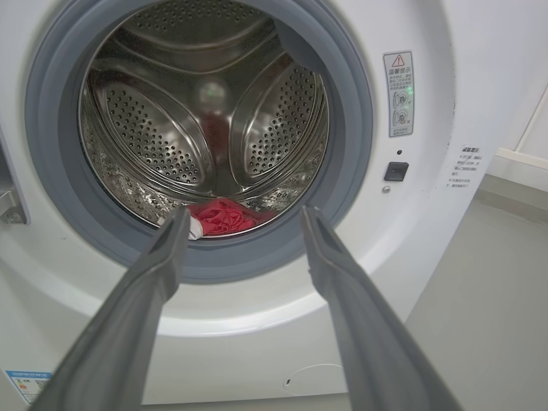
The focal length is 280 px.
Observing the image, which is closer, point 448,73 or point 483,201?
point 448,73

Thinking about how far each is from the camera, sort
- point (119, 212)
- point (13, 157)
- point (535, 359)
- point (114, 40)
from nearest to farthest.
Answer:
point (13, 157) → point (119, 212) → point (114, 40) → point (535, 359)

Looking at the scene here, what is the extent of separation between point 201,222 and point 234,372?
9.86 inches

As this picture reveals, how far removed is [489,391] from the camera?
616mm

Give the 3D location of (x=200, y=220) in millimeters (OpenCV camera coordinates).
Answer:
(-117, 24, 436)

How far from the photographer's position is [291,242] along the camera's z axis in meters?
0.354

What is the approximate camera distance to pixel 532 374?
660 millimetres

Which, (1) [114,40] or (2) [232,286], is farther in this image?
(1) [114,40]

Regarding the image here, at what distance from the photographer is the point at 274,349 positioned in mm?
435

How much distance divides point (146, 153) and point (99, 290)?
0.398 meters

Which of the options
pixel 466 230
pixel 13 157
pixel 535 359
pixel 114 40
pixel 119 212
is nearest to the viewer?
pixel 13 157

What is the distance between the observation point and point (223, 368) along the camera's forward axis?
44.5cm

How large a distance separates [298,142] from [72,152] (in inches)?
20.29

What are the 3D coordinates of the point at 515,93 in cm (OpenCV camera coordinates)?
(23.3, -10.8, 27.6)

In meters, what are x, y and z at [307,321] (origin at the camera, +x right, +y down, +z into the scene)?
(0.047, 0.166, 0.409)

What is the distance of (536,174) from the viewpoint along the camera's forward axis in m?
1.729

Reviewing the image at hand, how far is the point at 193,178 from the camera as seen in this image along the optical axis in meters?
0.706

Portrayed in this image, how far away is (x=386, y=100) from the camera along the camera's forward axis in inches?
10.99

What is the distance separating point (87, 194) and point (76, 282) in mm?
118

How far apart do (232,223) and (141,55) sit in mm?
401

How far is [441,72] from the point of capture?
26.3 cm

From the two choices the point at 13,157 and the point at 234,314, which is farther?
the point at 234,314

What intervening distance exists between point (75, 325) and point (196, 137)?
1.451ft
